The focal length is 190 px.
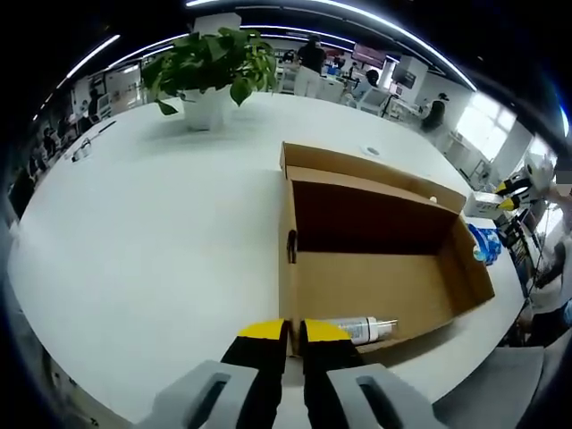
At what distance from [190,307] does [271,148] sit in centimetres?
34.6

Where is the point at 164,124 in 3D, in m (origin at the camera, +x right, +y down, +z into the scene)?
(-0.430, -0.354, 0.429)

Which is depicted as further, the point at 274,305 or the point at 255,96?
the point at 255,96

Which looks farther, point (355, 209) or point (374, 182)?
point (374, 182)

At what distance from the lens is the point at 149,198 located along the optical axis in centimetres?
24.7

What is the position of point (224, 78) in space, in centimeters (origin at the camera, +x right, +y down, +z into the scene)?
(-15.8, -34.7, 29.4)

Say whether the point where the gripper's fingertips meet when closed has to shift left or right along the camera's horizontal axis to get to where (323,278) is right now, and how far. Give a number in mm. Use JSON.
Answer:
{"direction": "right", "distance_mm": 36}

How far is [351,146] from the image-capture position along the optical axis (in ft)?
1.561

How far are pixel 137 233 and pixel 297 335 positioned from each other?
10.39 inches

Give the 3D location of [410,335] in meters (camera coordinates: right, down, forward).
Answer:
(0.148, 0.132, 0.182)

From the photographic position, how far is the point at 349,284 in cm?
21.7

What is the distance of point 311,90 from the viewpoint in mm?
2094

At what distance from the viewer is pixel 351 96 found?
2092 millimetres

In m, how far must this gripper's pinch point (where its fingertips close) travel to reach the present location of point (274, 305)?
0.077

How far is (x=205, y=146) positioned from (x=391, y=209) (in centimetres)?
39.4

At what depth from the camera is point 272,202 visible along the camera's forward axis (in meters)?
0.283

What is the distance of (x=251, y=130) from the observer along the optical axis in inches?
17.07

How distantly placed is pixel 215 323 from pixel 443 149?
192.32 inches

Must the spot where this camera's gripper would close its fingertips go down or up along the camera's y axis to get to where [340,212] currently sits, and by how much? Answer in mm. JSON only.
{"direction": "up", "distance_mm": 72}

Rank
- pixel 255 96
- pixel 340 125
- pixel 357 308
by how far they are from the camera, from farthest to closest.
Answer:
pixel 255 96
pixel 340 125
pixel 357 308

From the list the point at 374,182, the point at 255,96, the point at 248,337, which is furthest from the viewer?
the point at 255,96

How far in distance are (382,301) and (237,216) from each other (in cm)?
22.7

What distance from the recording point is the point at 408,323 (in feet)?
0.634

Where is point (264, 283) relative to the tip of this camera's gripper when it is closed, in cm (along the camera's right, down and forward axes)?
(-3.1, 0.7, 8.1)

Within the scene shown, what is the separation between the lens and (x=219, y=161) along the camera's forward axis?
33.1cm

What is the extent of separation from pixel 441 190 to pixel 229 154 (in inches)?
17.06

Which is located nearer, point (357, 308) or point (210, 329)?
point (210, 329)
